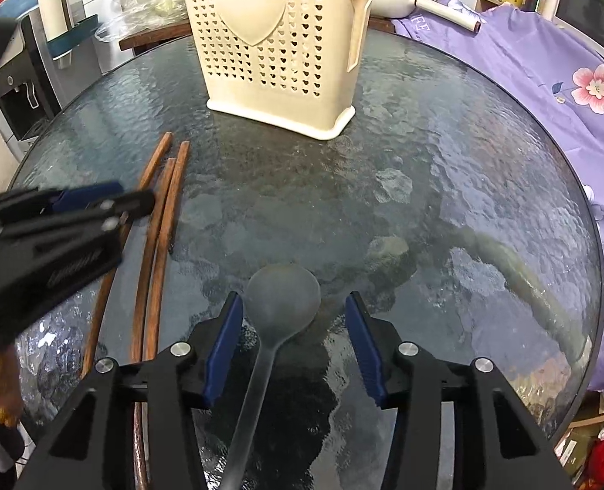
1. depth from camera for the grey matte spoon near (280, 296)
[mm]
About 135 millimetres.
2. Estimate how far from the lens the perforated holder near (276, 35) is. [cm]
Close to 13.7 centimetres.
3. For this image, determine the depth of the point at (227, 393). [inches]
It's about 4.3 inches away.
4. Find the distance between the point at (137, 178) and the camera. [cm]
Depth: 17.8 centimetres.
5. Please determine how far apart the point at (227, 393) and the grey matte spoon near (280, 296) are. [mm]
My estimate is 56 millimetres.
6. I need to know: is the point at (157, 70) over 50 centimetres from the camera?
No.
